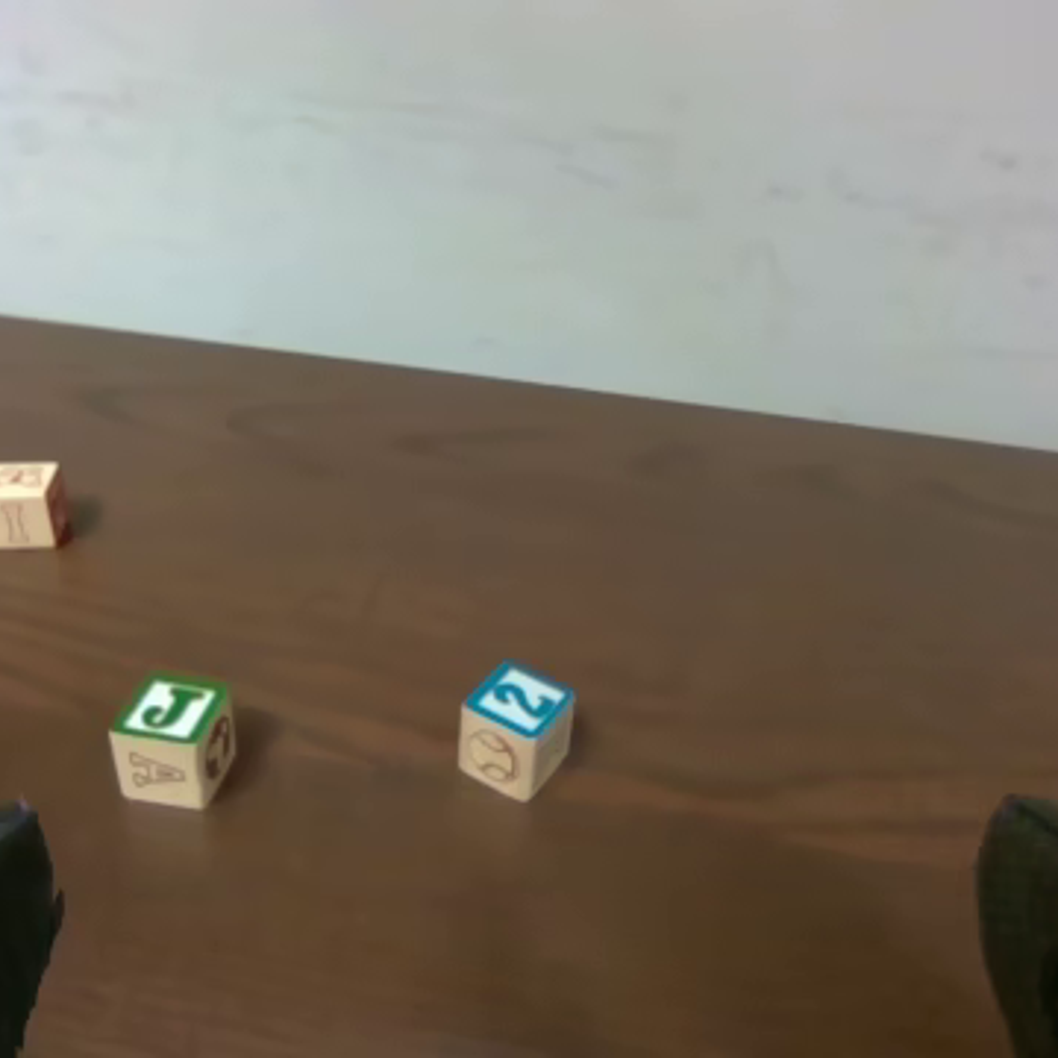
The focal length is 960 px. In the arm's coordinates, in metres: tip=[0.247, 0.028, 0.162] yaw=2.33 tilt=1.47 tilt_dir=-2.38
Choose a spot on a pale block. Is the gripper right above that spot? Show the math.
Pale block: pixel (171, 733)
Going straight down, the gripper lands: below the picture
Gap right in the picture: about -0.101 m
Gap up in the picture: about 0.164 m
Picture right, in the arm's axes = (cos(yaw), sin(yaw)) = (cos(2.33), sin(2.33)) = (-0.688, 0.725)
Picture up, in the arm's axes = (-sin(yaw), cos(yaw)) = (-0.725, -0.688)
Move = gap right * picture right + gap up * picture up = -0.101 * (-0.688, 0.725) + 0.164 * (-0.725, -0.688) = (-0.049, -0.186) m
Target = tip + move = (0.247, 0.028) + (-0.049, -0.186) = (0.198, -0.158) m
Distance to move = sqrt((-0.049)^2 + (-0.186)^2) = 0.192 m
Lined up (within 0.02 m)? 0.192 >= 0.02, so no
